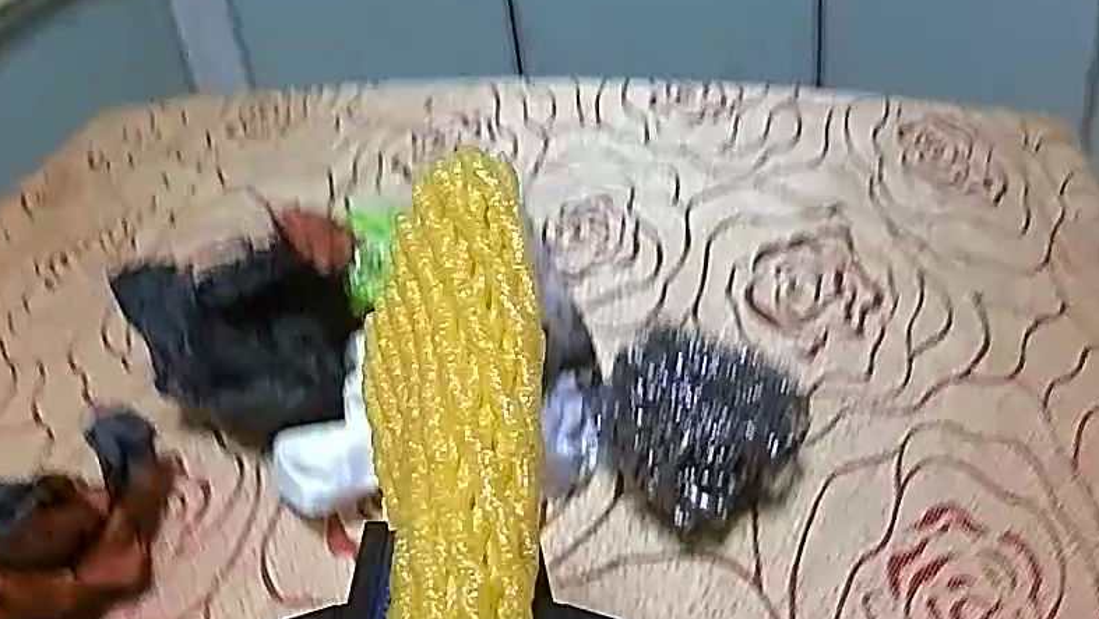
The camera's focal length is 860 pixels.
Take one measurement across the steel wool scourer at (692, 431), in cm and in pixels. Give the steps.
Physical size ≈ 5.5 cm
Edges: (636, 502), (756, 353)
Size in pixels = sqrt((756 - 636)^2 + (502 - 353)^2) = 191 px
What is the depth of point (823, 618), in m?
0.206
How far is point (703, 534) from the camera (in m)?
0.236
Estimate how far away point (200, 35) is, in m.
1.057
